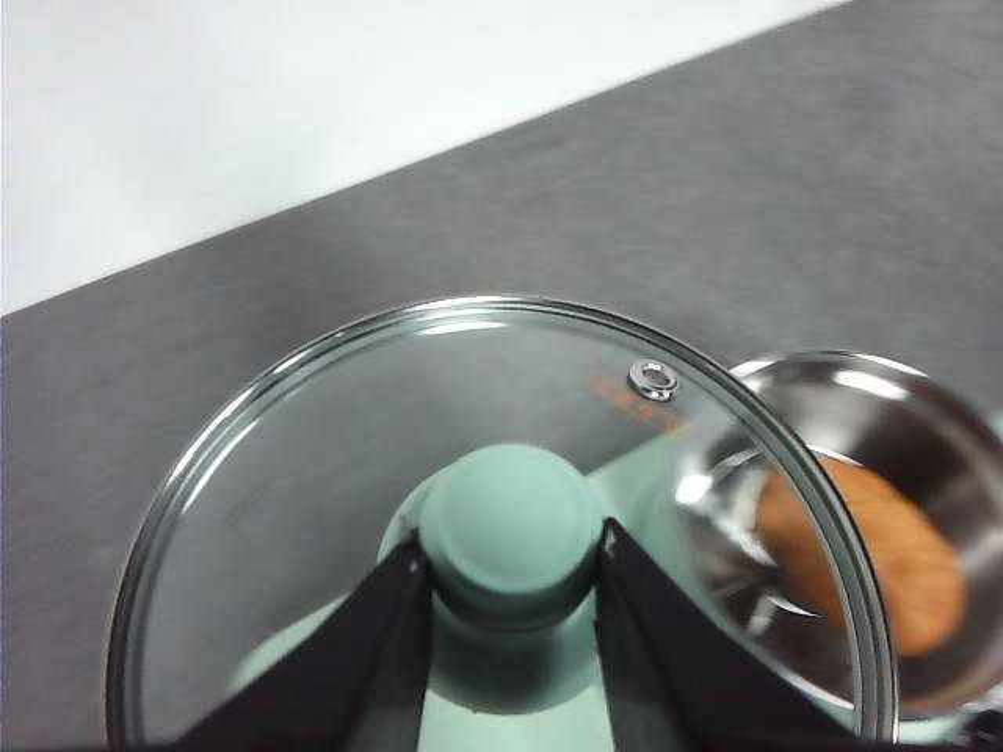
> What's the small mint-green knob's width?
Approximately 2.8 cm
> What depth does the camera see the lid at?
Approximately 18.5 cm
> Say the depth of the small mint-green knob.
Approximately 11.2 cm
